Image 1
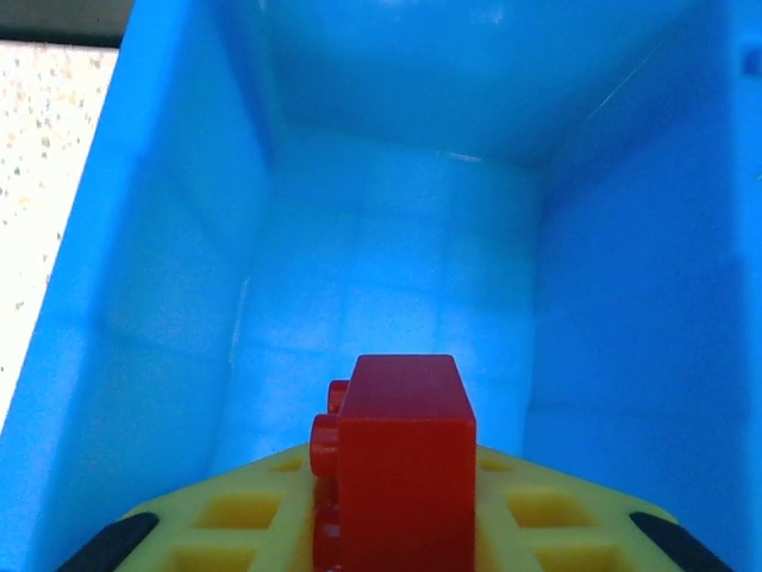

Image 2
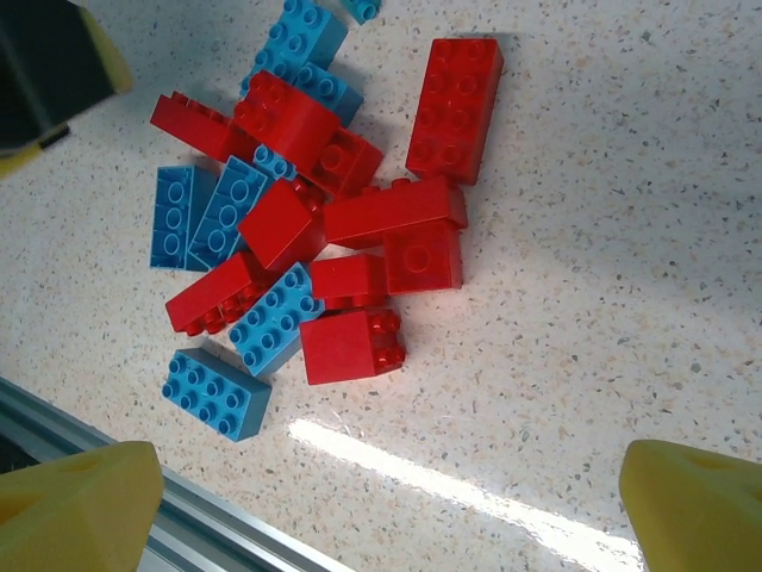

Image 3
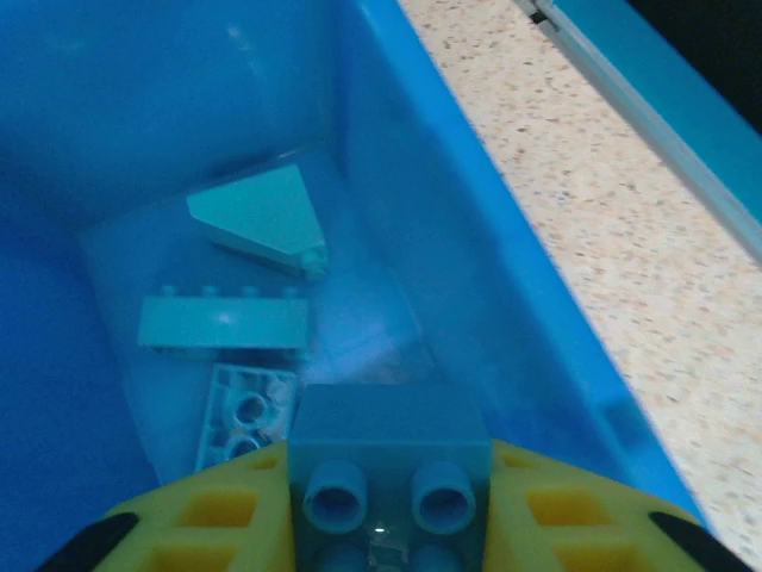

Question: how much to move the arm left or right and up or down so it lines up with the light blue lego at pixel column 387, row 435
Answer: Left: 1 millimetre, up: 20 millimetres

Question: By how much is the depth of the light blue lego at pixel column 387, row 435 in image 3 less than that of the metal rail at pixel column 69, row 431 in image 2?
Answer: 291 millimetres

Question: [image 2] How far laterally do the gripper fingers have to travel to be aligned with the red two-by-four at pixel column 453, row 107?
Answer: Right: 31 millimetres

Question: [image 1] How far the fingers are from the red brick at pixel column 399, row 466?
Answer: 32 millimetres

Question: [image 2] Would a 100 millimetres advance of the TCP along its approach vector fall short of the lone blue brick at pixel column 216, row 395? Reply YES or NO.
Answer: YES

